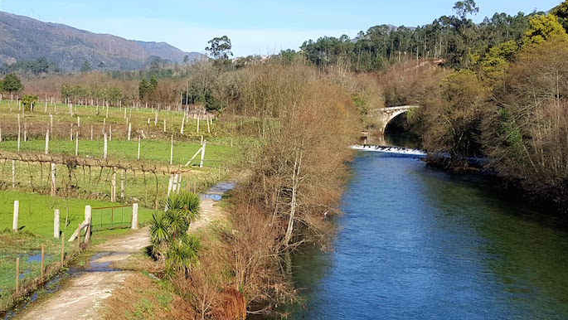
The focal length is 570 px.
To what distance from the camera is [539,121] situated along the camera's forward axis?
47478mm

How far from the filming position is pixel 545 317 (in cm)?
2460

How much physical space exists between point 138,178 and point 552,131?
33.0 meters

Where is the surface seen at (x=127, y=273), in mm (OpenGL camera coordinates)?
(-6348, -4585, -23031)

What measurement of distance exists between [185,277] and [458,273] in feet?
49.5

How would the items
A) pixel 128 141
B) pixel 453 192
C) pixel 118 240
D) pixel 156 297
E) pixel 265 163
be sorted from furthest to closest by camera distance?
pixel 128 141
pixel 453 192
pixel 265 163
pixel 118 240
pixel 156 297

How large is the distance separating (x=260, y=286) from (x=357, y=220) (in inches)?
624

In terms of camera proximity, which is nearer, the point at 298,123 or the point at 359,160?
the point at 298,123

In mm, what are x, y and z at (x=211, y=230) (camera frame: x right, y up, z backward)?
(-3900, -3790, -30353)

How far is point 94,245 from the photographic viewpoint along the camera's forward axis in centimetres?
2674

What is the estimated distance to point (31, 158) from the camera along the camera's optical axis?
46.9 meters

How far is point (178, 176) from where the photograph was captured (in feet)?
118

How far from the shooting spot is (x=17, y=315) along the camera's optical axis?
1847 cm

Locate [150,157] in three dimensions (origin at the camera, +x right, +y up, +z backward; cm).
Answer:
(-1270, 28, -5404)

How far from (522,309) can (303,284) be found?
10.1 m

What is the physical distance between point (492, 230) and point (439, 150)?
29600mm

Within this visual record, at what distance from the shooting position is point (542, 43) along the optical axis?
61902 mm

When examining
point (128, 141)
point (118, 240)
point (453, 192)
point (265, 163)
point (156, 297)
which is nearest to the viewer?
point (156, 297)

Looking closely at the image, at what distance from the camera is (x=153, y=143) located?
66433 millimetres

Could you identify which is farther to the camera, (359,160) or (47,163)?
(359,160)

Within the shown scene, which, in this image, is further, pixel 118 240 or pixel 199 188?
pixel 199 188

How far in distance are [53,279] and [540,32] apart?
6627 centimetres

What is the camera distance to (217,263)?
86.0 feet
